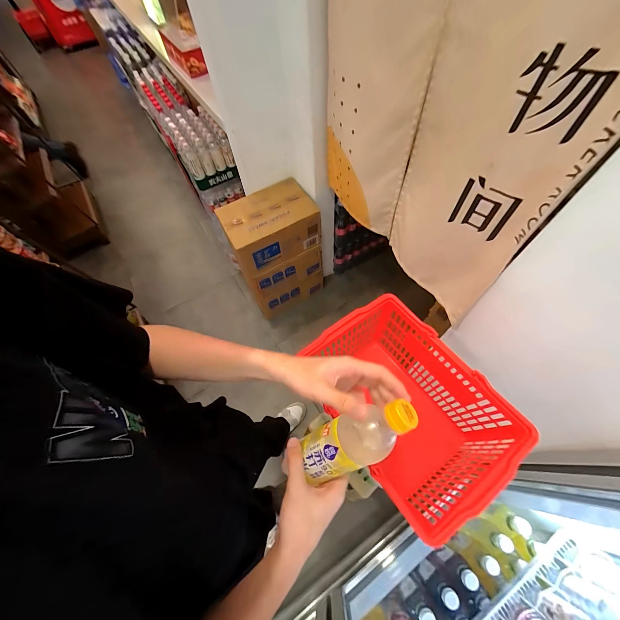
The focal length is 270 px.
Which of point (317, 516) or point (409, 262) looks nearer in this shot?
point (317, 516)

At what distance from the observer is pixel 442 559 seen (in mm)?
891

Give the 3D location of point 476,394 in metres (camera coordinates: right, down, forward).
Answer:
(0.350, 0.178, 0.573)

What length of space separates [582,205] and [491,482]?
478 mm

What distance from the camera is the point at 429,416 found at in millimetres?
718

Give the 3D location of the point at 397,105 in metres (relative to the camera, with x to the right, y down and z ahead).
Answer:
(0.208, -0.488, 0.649)

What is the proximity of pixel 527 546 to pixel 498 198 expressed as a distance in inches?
40.18

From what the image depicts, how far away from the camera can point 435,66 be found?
53.2 cm

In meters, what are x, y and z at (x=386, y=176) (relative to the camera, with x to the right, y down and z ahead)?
(0.230, -0.400, 0.817)

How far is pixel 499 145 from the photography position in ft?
1.66

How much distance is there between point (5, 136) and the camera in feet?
5.09

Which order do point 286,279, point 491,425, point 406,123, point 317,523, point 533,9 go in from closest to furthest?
point 317,523, point 533,9, point 491,425, point 406,123, point 286,279

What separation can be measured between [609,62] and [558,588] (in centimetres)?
108.5

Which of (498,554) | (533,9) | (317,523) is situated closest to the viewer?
(317,523)

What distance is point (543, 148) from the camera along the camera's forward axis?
1.517ft

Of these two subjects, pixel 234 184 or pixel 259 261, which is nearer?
pixel 259 261

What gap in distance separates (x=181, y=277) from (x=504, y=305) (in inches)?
80.96

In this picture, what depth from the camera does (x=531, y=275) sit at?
579 millimetres

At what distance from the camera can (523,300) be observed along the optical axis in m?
0.62

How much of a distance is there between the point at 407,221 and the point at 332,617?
1.31 meters

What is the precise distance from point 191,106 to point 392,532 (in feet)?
8.34

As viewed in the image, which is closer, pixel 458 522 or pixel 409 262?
pixel 458 522

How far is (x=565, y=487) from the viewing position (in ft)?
2.09
